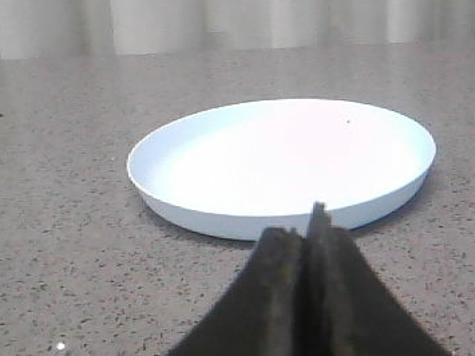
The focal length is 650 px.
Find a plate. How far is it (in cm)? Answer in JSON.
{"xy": [281, 161], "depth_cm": 43.0}
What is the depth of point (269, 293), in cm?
9.2
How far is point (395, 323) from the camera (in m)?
0.086
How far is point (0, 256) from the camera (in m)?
0.331
